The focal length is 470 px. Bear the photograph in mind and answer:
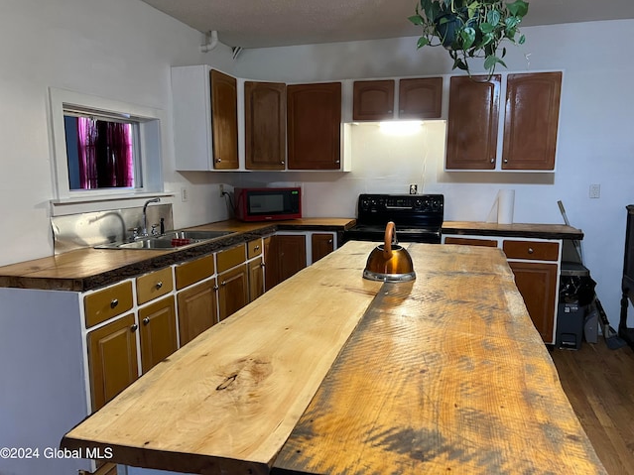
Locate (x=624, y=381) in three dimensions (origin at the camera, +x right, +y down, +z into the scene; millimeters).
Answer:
(1943, 909, 2993)

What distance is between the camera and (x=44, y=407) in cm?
206

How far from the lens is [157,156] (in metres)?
3.36

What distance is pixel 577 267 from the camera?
3.57 meters

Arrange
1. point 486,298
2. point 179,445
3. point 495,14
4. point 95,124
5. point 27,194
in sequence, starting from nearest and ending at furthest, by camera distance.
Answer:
point 179,445 → point 486,298 → point 495,14 → point 27,194 → point 95,124

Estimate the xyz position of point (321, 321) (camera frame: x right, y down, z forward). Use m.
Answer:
(0.01, 0.24, 1.35)

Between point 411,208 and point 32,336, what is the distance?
2.92m

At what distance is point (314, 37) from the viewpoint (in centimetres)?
399

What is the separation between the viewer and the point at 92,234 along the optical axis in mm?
2731

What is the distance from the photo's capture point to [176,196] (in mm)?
3518

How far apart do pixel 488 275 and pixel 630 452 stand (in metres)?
1.21

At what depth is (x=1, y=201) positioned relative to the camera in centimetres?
222

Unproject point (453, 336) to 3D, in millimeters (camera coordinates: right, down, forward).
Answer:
(359, 260, 1240)

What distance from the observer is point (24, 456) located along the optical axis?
7.02 feet

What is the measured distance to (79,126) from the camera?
2.79 metres

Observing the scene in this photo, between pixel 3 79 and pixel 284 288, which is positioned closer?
pixel 284 288

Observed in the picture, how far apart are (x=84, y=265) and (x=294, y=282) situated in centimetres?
105

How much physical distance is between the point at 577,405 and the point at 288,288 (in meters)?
2.01

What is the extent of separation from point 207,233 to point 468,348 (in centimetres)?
259

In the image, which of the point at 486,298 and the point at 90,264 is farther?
the point at 90,264

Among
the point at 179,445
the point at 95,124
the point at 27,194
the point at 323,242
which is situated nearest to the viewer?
the point at 179,445

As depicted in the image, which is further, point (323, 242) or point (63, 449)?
point (323, 242)

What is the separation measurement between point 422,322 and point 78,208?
6.90 feet
